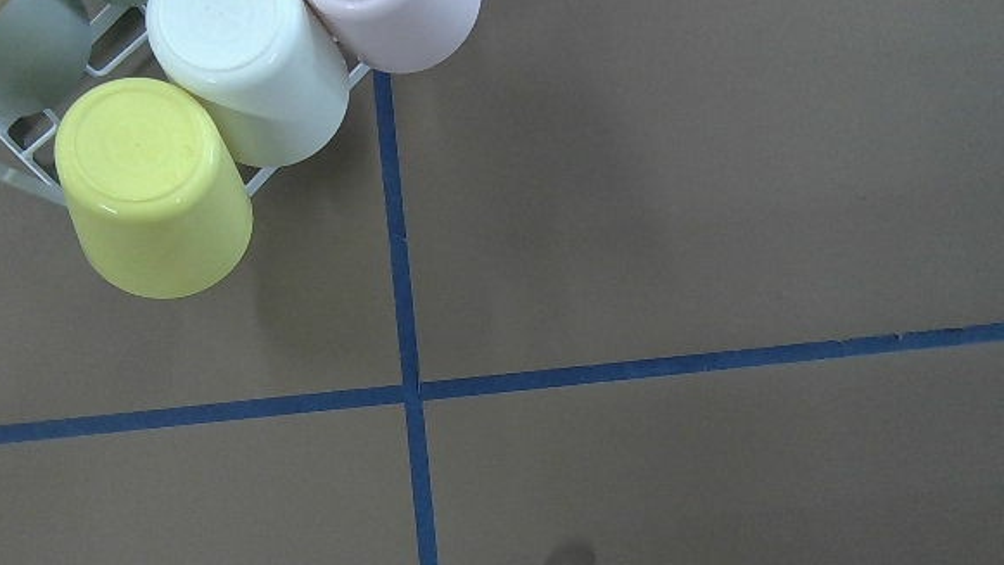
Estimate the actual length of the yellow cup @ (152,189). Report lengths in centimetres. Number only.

9.4

